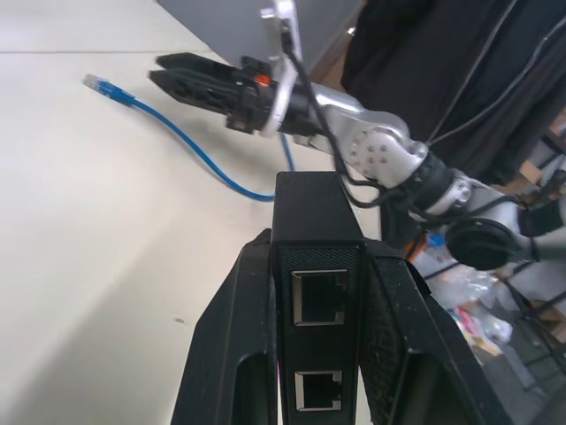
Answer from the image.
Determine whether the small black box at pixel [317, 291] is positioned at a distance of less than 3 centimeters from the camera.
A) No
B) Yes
A
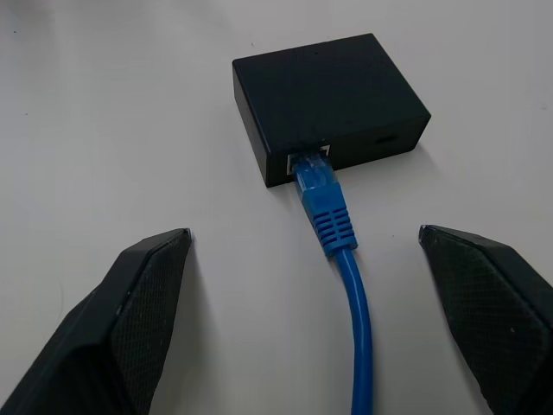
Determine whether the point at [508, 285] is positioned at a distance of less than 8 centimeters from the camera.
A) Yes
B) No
A
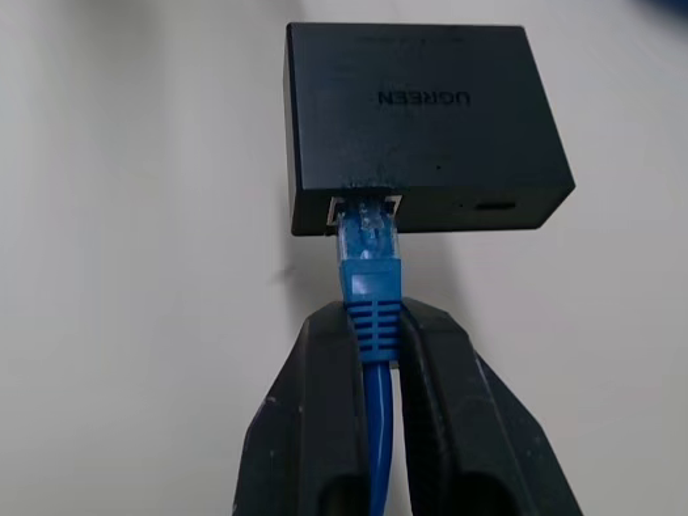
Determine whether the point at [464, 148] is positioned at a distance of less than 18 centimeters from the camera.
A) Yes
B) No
A
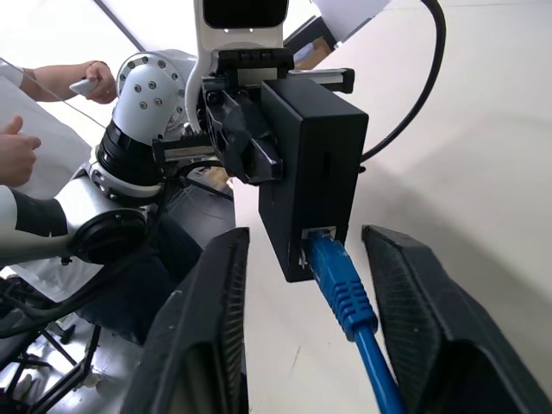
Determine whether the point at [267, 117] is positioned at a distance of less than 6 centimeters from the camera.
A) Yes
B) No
B
